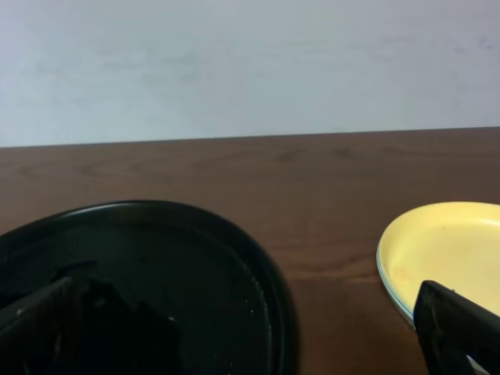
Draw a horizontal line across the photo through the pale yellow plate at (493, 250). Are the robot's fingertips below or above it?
In the photo, the robot's fingertips are below the pale yellow plate at (493, 250).
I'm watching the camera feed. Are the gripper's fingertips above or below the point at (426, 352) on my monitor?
The gripper's fingertips appear above the point at (426, 352) in the image.
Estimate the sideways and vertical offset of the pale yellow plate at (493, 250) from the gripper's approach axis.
To center the pale yellow plate at (493, 250) on the tool axis, the gripper moves 0.24 m right and 0.12 m down.
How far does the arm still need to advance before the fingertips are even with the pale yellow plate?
The forward offset of the pale yellow plate from the gripper's fingertips along the tool axis is 0.19 m.
